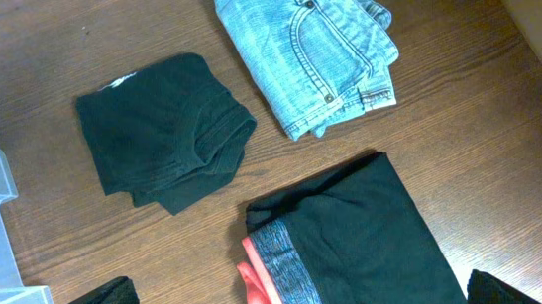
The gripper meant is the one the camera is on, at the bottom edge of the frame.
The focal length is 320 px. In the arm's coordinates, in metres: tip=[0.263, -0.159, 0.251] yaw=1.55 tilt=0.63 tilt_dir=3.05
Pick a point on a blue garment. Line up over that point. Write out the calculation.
Blue garment: at (317, 49)
Spot straight below the gripper: (278, 257)
Error right in the picture ≈ 0.038 m
Error up in the picture ≈ 0.222 m
Picture right, in the arm's axes = (cos(yaw), sin(yaw)) = (cos(1.55), sin(1.55)) = (0.021, 1.000)
Picture up, in the arm's axes = (-sin(yaw), cos(yaw)) = (-1.000, 0.021)
Move = error right × picture right + error up × picture up = 0.038 × (0.021, 1.000) + 0.222 × (-1.000, 0.021) = (-0.221, 0.043) m
Target = tip + move = (0.263, -0.159) + (-0.221, 0.043) = (0.042, -0.116) m
Distance to move = √((-0.221)² + 0.043²) = 0.225 m
Lined up before the move (within 0.02 m)? 0.225 ≥ 0.02, so no
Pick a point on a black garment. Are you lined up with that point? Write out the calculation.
Black garment: at (167, 125)
Spot straight below the gripper: (278, 257)
Error right in the picture ≈ -0.119 m
Error up in the picture ≈ 0.134 m
Picture right, in the arm's axes = (cos(yaw), sin(yaw)) = (cos(1.55), sin(1.55)) = (0.021, 1.000)
Picture up, in the arm's axes = (-sin(yaw), cos(yaw)) = (-1.000, 0.021)
Move = error right × picture right + error up × picture up = -0.119 × (0.021, 1.000) + 0.134 × (-1.000, 0.021) = (-0.136, -0.116) m
Target = tip + move = (0.263, -0.159) + (-0.136, -0.116) = (0.127, -0.275) m
Distance to move = √((-0.136)² + (-0.116)²) = 0.179 m
Lined up (within 0.02 m)? 0.179 ≥ 0.02, so no
